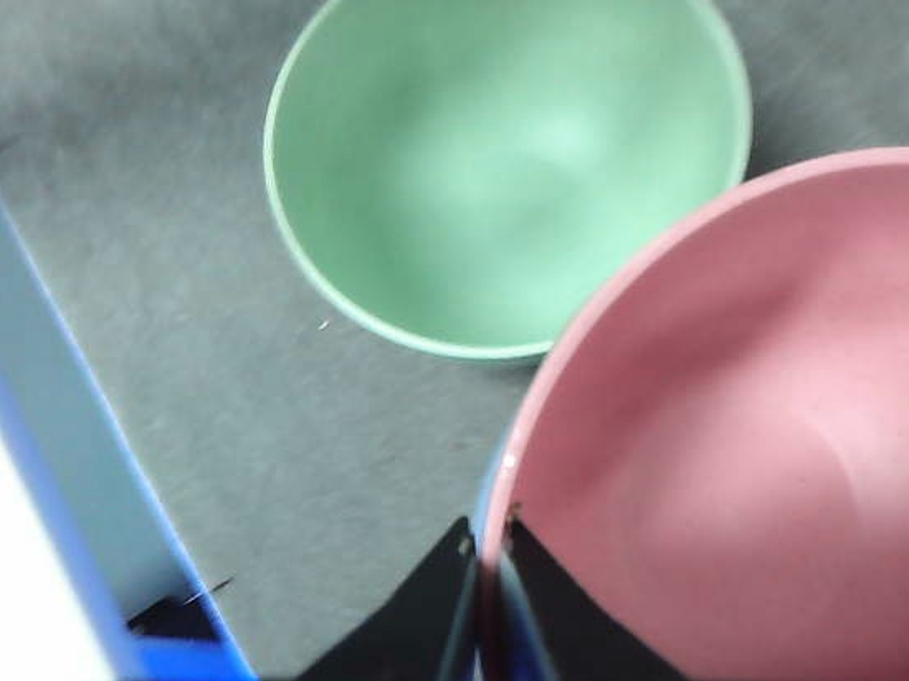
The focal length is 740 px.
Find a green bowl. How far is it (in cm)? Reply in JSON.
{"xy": [471, 157], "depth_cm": 29.6}
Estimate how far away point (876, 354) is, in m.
0.17
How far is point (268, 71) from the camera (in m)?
0.33
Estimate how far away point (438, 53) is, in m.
0.28
